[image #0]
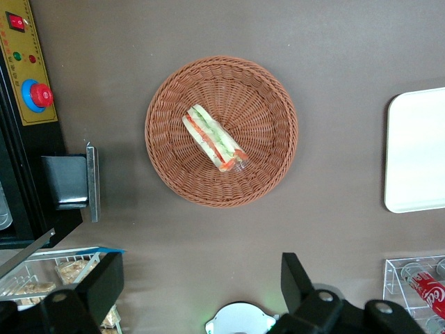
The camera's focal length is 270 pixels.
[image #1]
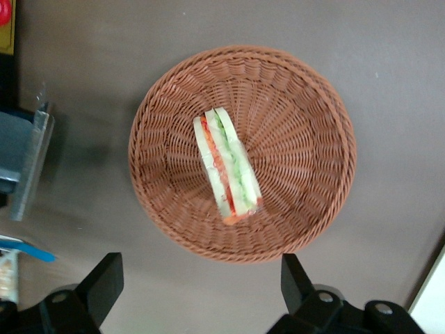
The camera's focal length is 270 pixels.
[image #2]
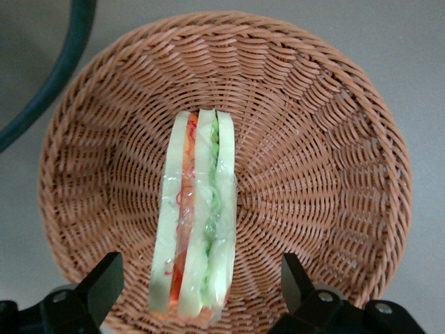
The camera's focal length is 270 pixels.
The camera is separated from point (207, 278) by 15 centimetres.
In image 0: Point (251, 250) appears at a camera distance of 66 centimetres.
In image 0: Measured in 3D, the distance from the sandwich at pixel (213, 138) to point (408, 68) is 41 centimetres.
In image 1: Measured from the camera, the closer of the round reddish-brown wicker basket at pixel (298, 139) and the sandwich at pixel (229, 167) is the sandwich.
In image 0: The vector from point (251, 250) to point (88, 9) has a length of 61 centimetres.
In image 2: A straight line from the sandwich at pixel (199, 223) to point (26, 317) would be 9 centimetres long.
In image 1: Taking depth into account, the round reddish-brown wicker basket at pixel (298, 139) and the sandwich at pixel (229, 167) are 12 centimetres apart.
